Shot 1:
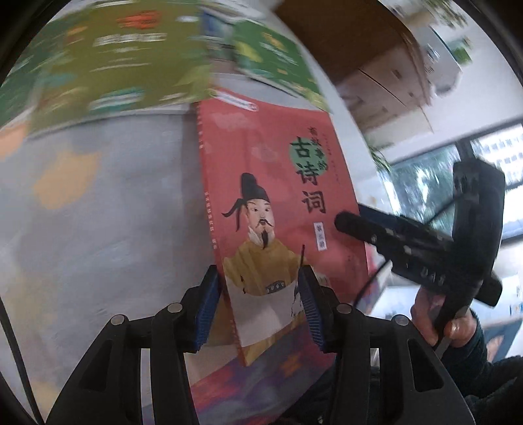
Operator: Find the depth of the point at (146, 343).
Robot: About 61 millimetres
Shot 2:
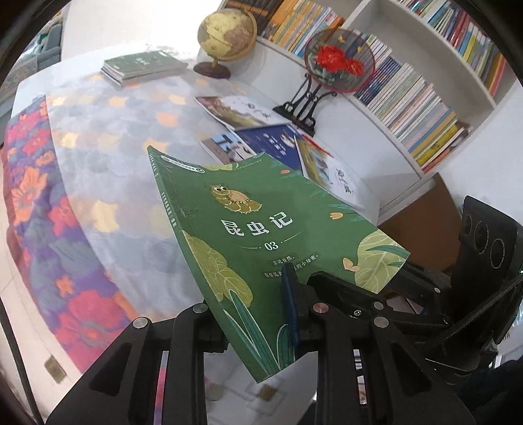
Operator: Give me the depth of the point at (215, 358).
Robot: About 184 millimetres
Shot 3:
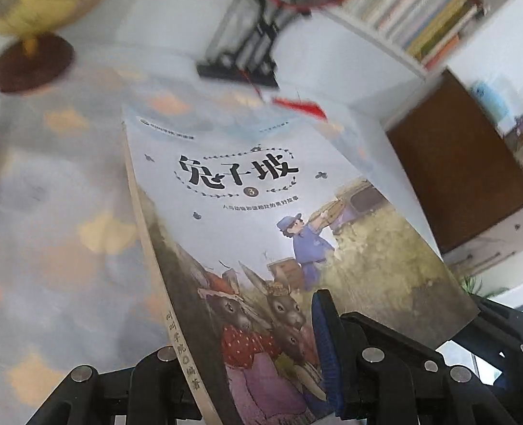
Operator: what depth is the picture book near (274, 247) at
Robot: About 167 millimetres
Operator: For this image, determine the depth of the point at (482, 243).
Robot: About 584 millimetres
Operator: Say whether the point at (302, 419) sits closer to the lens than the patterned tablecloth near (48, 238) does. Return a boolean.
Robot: True
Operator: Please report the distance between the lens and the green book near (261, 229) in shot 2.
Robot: About 163 millimetres
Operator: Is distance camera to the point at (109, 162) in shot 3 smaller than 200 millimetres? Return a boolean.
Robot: False
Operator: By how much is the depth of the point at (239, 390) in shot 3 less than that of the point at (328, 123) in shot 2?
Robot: 467 millimetres
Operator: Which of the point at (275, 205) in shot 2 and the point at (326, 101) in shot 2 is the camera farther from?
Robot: The point at (326, 101) in shot 2
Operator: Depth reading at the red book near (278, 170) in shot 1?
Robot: About 174 millimetres
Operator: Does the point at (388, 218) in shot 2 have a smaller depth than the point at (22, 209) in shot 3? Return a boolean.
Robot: False
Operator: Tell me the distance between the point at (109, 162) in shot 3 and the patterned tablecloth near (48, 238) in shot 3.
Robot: About 103 millimetres
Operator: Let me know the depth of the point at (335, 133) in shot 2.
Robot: About 560 millimetres
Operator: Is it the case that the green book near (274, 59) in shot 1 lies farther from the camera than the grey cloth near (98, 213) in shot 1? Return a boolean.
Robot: True
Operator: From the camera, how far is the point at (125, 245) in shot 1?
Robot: About 109 millimetres
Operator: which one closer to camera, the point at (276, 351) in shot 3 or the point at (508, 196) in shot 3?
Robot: The point at (276, 351) in shot 3
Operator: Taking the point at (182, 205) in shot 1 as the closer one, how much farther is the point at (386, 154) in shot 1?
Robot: About 1245 millimetres
